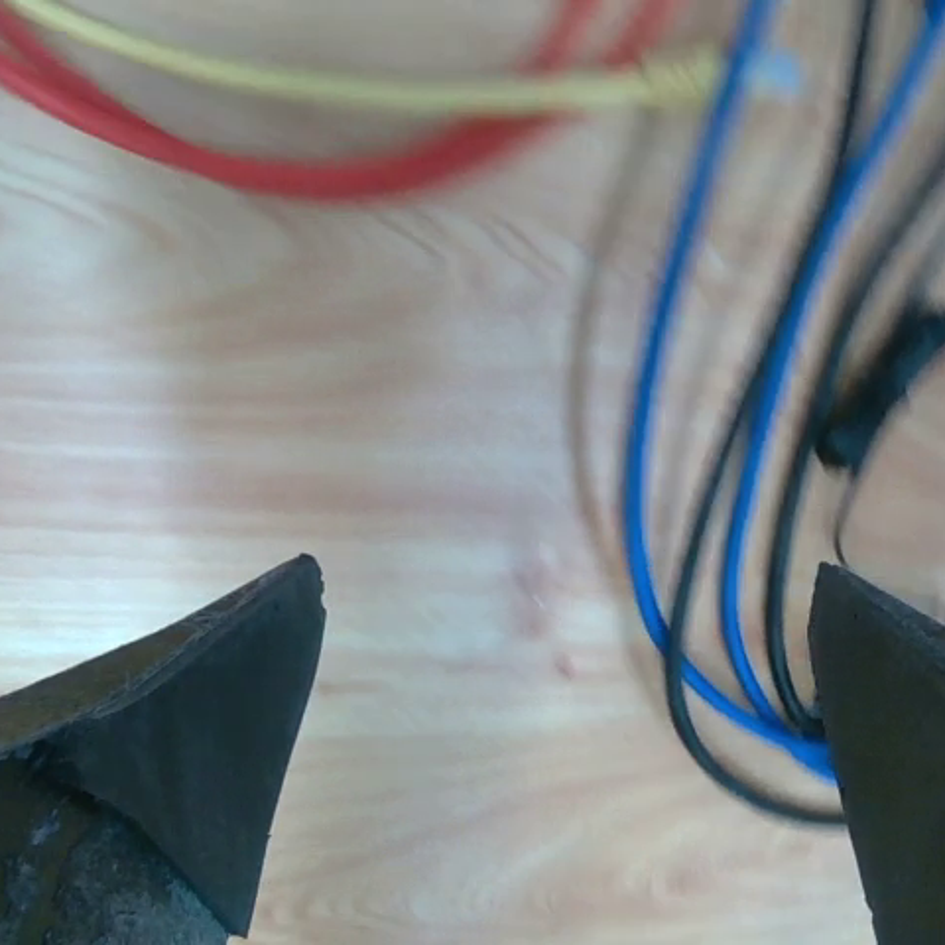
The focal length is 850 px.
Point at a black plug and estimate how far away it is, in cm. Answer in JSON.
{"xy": [922, 335], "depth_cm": 28.6}
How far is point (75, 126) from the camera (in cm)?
19.1
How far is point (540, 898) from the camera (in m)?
0.31
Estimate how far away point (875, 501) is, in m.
0.31
